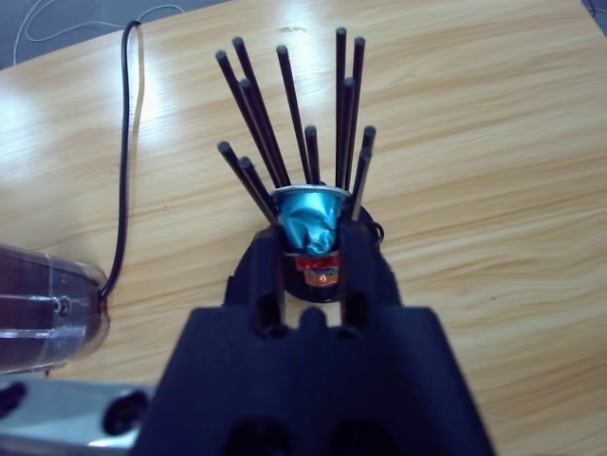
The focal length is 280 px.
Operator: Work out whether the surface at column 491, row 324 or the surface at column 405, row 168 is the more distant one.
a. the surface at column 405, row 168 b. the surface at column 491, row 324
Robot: a
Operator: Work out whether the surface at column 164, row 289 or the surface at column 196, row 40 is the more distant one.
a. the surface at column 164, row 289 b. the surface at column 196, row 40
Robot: b
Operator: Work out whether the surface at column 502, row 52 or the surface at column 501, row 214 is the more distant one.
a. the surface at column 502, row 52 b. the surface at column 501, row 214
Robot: a
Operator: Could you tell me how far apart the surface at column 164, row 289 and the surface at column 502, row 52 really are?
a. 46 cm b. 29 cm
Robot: a
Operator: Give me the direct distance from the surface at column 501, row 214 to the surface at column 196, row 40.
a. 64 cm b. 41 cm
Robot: b
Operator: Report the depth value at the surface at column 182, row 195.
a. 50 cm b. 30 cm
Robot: b
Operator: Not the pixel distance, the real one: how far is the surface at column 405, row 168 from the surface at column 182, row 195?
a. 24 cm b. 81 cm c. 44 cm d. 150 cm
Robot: a
